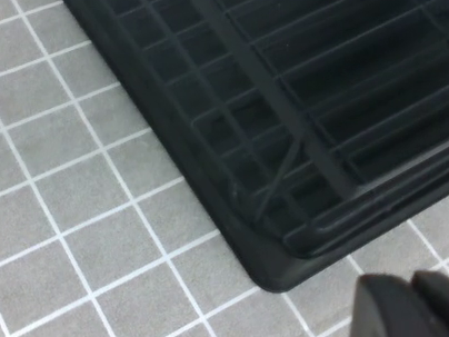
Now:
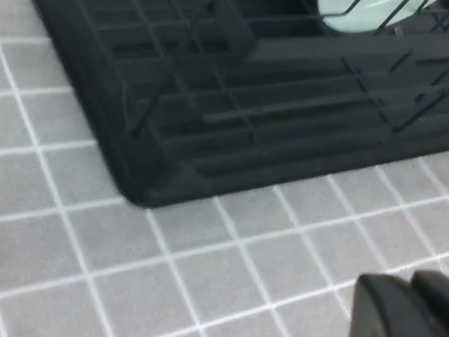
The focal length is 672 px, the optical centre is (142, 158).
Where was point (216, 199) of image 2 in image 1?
[349, 257]
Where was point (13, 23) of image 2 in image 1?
[113, 121]
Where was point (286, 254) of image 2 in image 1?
hidden
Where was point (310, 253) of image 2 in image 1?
out of view
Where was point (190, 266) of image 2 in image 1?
out of view
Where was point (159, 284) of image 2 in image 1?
out of view
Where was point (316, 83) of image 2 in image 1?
[434, 91]
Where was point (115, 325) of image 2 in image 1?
out of view
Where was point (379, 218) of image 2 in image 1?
out of view
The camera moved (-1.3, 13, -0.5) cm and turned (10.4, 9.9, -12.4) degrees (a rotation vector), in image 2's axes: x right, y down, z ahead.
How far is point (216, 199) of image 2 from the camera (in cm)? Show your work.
In image 1: (349, 257)
Lens distortion: small
Without the rotation = (349, 257) rotated by (-10.4, -9.9, 12.4) degrees = (195, 411)
Disparity in y = 411 − 199 = 212 px
Pixels from centre = 411 − 158 = 253 px
Depth = (focal length × move down − pixels from centre × move ahead) ÷ disparity = (672 × 13 − 253 × (-0.5)) ÷ 212 = (8736 − (-126.5)) ÷ 212 = 8862.5 ÷ 212 = 41.8 cm
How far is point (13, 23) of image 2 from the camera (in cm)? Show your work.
In image 1: (113, 121)
Lens distortion: small
Without the rotation = (113, 121) rotated by (-10.4, -9.9, 12.4) degrees = (-10, 225)
Disparity in y = 225 − 23 = 202 px
Pixels from centre = 225 − 158 = 67 px
Depth = (focal length × move down − pixels from centre × move ahead) ÷ disparity = (672 × 13 − 67 × (-0.5)) ÷ 202 = (8736 − (-33.5)) ÷ 202 = 8769.5 ÷ 202 = 43.4 cm
